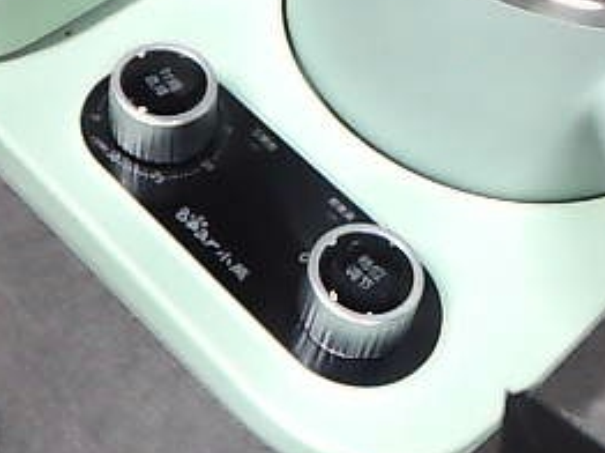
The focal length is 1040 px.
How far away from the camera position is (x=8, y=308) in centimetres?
34.9

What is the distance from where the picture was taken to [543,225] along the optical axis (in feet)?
1.085

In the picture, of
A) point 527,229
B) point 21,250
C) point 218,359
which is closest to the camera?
point 218,359

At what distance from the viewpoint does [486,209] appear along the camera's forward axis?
1.085 ft

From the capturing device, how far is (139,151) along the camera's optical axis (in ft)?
1.035

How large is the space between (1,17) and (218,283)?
0.109 m

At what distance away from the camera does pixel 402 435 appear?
287 mm

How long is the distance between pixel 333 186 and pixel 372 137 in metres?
0.022

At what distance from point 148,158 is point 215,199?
0.080 feet

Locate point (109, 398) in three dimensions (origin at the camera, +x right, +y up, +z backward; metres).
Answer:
(-0.063, -0.056, -0.338)

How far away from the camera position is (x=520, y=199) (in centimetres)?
33.3

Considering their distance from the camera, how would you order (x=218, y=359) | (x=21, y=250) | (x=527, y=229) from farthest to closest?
(x=21, y=250) → (x=527, y=229) → (x=218, y=359)

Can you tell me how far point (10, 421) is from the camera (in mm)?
328

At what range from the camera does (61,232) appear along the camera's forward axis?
324 mm

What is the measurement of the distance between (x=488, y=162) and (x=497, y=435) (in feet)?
0.307

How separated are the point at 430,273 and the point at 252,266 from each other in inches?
2.12

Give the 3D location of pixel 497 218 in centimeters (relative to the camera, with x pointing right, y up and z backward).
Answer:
(6.1, 0.3, -33.0)

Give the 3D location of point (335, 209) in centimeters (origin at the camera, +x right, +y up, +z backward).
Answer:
(1.0, 0.5, -32.0)

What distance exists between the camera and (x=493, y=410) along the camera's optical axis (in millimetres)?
296

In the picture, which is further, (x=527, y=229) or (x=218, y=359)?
(x=527, y=229)

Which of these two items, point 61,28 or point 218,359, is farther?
point 61,28

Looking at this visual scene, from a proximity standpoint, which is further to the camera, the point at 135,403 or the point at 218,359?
the point at 135,403

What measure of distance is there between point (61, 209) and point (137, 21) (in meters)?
0.076
